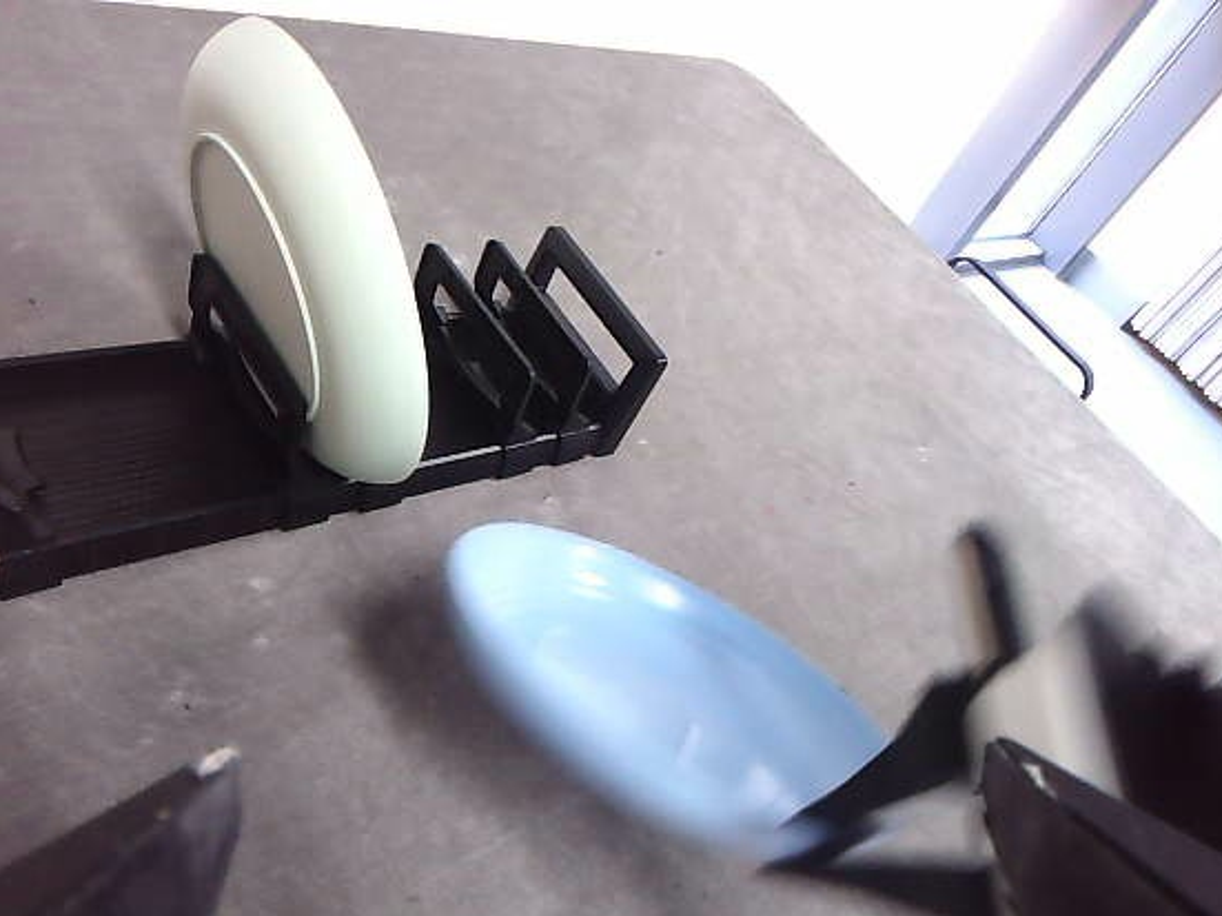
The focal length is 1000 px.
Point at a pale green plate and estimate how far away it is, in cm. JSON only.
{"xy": [307, 245], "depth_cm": 36.5}
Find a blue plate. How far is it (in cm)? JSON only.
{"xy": [639, 679], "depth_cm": 44.2}
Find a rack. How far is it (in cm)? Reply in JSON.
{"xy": [111, 446], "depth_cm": 47.2}
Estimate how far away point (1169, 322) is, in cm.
333.5
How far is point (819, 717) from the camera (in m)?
0.458
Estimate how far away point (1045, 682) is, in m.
0.286
